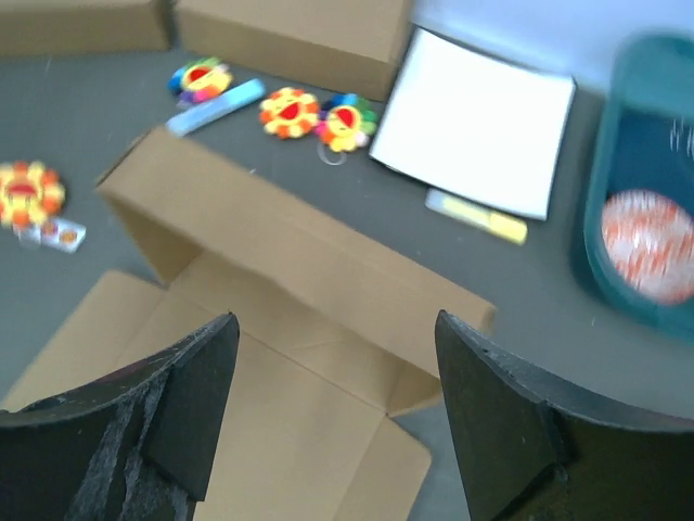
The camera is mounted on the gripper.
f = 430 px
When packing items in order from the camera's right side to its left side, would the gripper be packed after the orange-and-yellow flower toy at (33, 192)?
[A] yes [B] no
B
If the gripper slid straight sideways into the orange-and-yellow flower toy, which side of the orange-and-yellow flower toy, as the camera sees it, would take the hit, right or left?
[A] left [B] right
B
